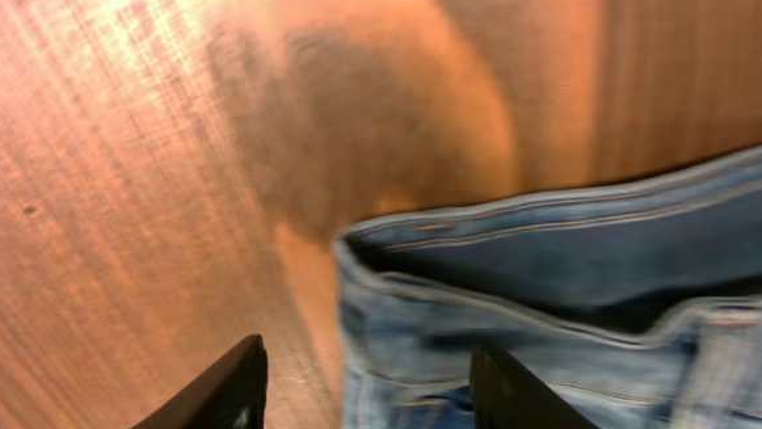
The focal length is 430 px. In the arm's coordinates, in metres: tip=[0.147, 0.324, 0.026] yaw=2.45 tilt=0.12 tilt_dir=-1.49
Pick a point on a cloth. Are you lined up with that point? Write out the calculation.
Cloth: at (621, 280)
Spot straight below the gripper: (377, 289)
Error right in the picture ≈ 0.069 m
Error up in the picture ≈ 0.003 m
Picture right, in the arm's axes = (cos(yaw), sin(yaw)) = (cos(2.45), sin(2.45)) = (-0.770, 0.638)
Picture up, in the arm's axes = (-sin(yaw), cos(yaw)) = (-0.638, -0.770)
Move = error right × picture right + error up × picture up = 0.069 × (-0.770, 0.638) + 0.003 × (-0.638, -0.770) = (-0.055, 0.042) m
New position = tip + move = (0.147, 0.324) + (-0.055, 0.042) = (0.092, 0.366) m
Distance to move = √((-0.055)² + 0.042²) = 0.069 m
Lined up (within 0.02 m)? 0.069 ≥ 0.02, so no
